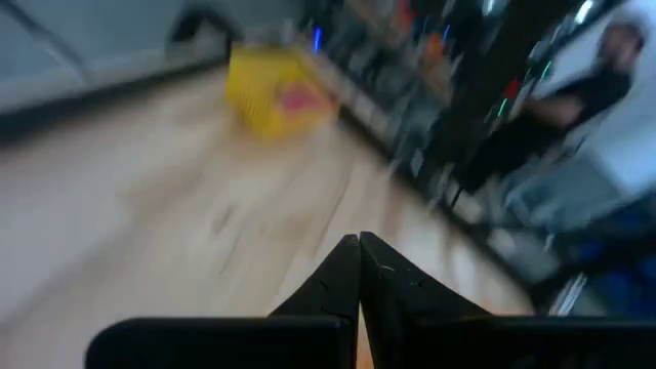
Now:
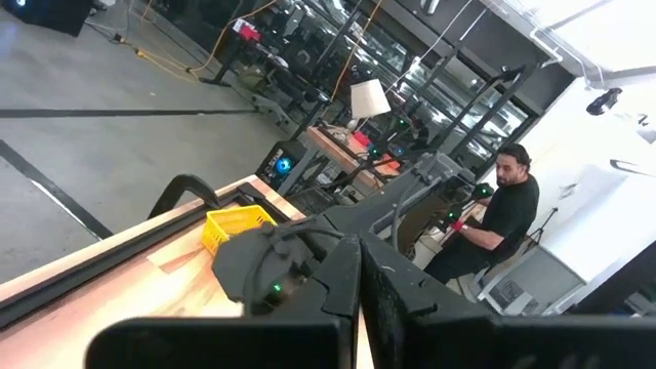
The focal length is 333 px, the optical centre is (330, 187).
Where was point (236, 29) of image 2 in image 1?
out of view
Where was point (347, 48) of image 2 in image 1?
out of view
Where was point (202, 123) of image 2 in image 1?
out of view
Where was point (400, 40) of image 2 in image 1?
out of view
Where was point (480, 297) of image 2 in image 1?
[507, 199]
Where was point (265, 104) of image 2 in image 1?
out of view
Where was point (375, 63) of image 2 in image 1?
out of view
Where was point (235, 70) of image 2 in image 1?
out of view
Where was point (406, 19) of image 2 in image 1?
out of view
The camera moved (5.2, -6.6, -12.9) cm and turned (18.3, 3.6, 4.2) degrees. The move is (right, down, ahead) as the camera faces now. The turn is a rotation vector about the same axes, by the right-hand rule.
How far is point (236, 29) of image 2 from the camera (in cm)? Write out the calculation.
In image 1: out of view, so can't triangulate
Depth by eye: about 432.4 cm
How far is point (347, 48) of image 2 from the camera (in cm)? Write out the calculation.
In image 1: out of view, so can't triangulate
Depth by eye: about 429.8 cm
